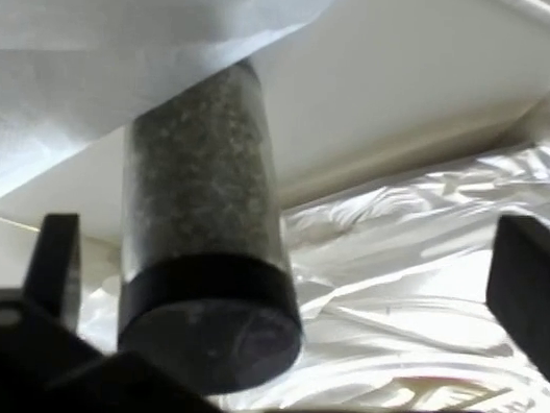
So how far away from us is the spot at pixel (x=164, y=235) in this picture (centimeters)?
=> 18 centimeters
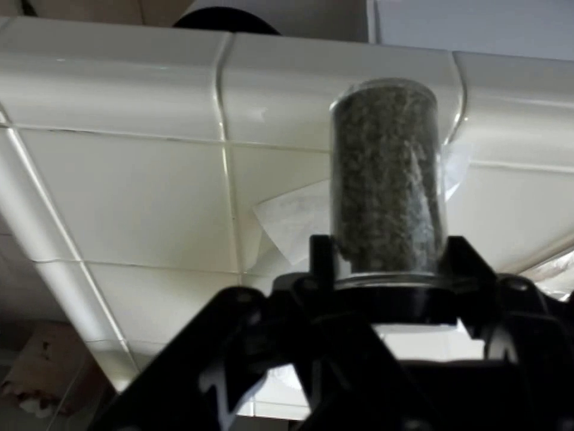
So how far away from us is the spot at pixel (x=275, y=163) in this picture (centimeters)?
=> 33 centimeters
